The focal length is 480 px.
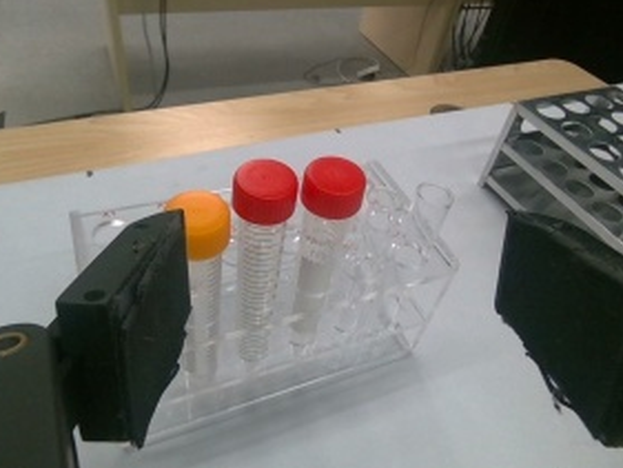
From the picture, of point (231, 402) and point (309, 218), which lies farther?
point (231, 402)

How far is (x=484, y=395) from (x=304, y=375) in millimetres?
94

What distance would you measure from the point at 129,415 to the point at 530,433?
0.754 ft

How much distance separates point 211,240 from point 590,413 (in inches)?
4.08

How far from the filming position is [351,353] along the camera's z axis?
9.68 inches

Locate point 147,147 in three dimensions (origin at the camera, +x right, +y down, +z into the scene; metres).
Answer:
(-0.136, -0.072, 0.395)

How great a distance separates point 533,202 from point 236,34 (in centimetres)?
206.0

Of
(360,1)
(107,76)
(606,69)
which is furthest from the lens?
(107,76)

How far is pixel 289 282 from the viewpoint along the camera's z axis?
19.4cm

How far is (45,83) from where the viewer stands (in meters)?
1.677

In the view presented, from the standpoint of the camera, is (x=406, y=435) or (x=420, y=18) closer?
(x=406, y=435)

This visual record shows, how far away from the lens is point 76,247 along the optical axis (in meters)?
0.192

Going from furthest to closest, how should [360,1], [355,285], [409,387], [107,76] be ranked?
1. [107,76]
2. [360,1]
3. [409,387]
4. [355,285]

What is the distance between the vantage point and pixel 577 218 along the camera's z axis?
31.7 centimetres

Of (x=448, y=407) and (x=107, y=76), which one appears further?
(x=107, y=76)

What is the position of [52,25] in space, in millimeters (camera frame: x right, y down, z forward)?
(-1112, -893, 2012)

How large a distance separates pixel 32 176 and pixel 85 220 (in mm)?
188

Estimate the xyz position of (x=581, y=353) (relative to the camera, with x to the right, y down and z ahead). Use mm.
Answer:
(43, 19, 78)

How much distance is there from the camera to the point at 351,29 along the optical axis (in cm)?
232.7

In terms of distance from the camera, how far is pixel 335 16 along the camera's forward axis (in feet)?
7.961

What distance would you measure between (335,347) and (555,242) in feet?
0.532

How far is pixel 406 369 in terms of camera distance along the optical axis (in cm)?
25.7

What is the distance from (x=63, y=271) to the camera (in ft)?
0.889
